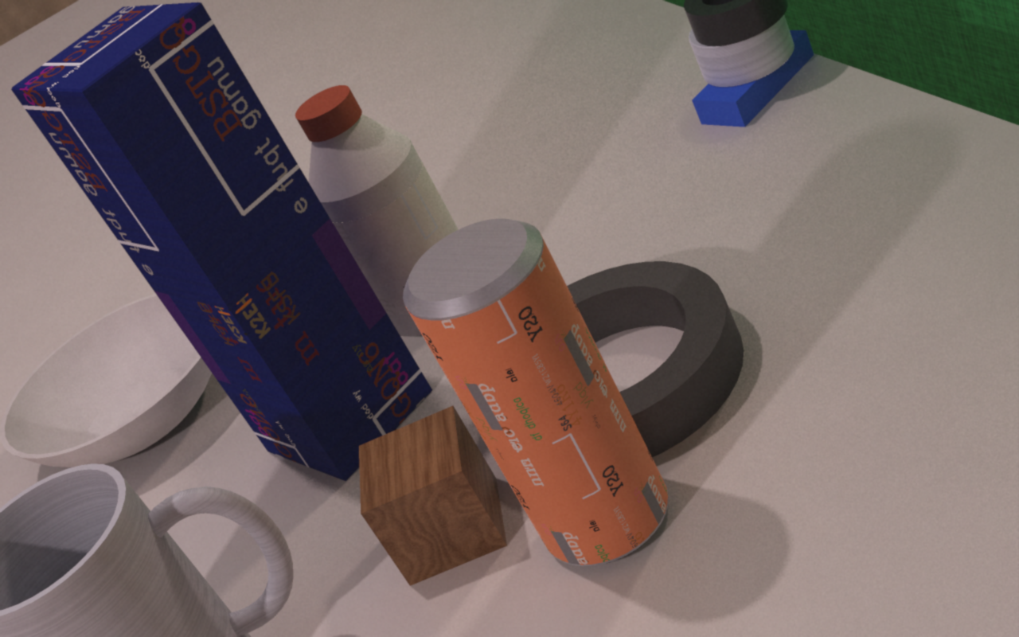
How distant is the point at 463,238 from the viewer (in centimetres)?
47.4

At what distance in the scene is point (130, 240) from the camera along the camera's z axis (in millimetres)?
591

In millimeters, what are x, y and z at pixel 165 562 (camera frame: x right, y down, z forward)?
(-128, 91, 501)

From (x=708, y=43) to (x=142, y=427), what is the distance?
0.361m

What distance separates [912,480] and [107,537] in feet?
0.945

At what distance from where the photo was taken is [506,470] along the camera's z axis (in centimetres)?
49.5

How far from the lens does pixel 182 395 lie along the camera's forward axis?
69.8cm

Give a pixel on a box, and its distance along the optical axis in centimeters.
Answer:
(227,231), 56.5 centimeters

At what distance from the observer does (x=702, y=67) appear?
74.2cm

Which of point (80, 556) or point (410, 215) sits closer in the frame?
point (80, 556)

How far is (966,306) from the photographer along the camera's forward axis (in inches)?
21.36

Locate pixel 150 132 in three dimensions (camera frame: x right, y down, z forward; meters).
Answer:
(-0.143, -0.074, 0.535)

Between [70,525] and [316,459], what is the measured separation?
0.421ft

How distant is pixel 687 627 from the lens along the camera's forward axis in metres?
0.473

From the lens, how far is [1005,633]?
16.46 inches

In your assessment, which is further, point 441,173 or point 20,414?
point 441,173

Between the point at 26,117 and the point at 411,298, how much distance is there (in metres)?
0.998

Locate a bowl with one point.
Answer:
[107,390]

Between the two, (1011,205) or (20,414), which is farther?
(20,414)
